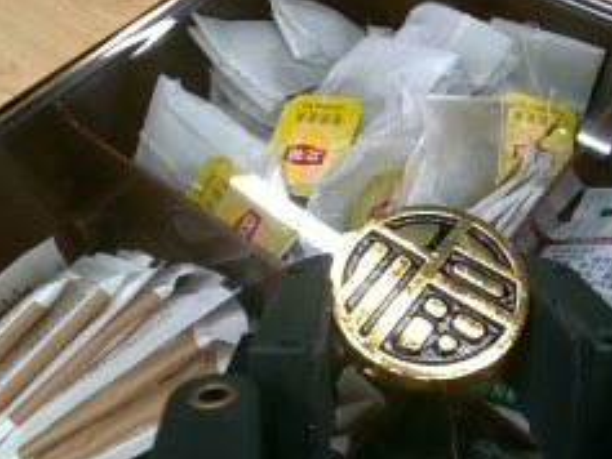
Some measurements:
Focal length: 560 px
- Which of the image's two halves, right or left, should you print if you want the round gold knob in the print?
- right
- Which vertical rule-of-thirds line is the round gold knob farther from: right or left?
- left
